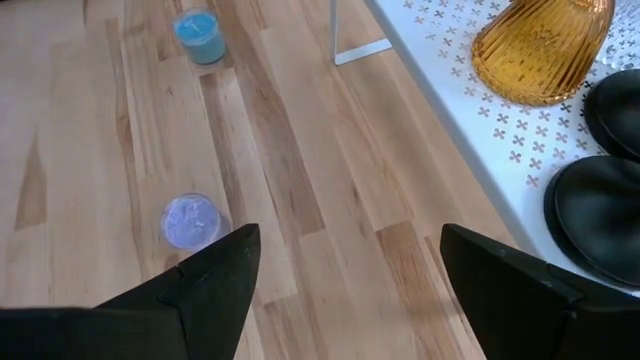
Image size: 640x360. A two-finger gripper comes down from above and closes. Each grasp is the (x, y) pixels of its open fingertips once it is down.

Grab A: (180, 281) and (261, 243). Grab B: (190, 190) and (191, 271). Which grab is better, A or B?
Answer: B

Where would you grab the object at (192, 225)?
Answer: [[176, 260], [223, 197]]

